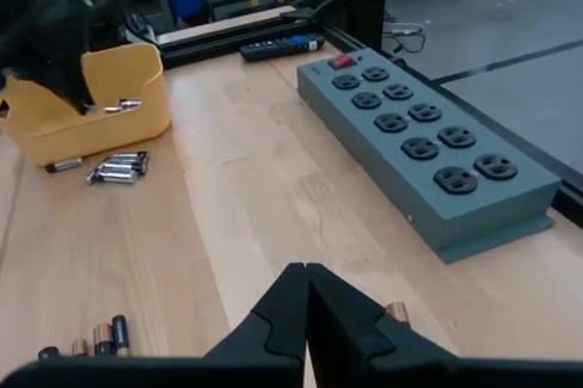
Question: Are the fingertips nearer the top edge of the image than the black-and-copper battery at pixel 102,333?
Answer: Yes

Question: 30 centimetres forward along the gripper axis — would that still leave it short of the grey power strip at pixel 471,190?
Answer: No

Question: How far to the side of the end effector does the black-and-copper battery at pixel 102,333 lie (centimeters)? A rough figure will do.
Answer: 14 centimetres left

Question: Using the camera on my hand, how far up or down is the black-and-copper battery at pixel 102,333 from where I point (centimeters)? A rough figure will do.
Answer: 14 centimetres down

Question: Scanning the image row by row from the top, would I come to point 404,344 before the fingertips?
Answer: No

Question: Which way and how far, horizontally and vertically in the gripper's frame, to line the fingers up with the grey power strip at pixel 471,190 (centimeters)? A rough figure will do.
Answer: 15 centimetres right, then 4 centimetres down

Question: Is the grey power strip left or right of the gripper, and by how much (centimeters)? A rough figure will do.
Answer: 15 centimetres right

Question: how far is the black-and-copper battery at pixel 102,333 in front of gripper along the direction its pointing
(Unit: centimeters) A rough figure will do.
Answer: Roughly 15 centimetres

